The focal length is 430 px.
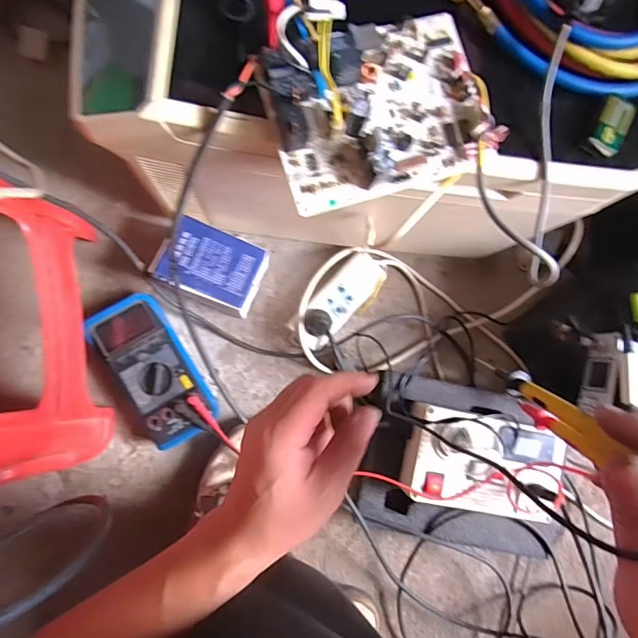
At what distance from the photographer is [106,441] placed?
0.568m

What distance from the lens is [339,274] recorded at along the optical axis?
60.5cm

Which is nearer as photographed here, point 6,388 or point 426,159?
point 426,159

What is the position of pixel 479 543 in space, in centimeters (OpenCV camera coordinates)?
(21.6, 30.3, 56.4)

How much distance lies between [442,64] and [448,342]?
389mm

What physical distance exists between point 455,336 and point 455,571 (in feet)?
1.119

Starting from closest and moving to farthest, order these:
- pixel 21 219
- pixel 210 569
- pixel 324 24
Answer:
pixel 210 569
pixel 324 24
pixel 21 219

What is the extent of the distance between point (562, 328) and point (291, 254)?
0.379 meters

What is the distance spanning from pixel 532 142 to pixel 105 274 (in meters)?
0.532

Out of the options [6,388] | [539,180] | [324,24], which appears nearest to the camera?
[324,24]

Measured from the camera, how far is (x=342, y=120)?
319mm

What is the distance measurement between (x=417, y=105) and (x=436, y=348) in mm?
378

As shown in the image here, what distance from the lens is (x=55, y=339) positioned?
1.493ft

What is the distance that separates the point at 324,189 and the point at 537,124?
18.4cm

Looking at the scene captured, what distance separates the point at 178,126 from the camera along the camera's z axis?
33.6 centimetres

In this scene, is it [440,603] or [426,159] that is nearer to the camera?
[426,159]

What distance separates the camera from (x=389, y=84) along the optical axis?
0.345 meters

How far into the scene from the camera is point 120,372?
0.554 meters

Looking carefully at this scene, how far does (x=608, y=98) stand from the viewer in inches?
14.17

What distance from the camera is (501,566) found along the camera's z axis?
24.28 inches

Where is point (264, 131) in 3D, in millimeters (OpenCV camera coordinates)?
(-41, -142, 338)

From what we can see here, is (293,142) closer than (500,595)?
Yes

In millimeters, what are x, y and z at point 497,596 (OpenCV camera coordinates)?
(263, 408, 613)
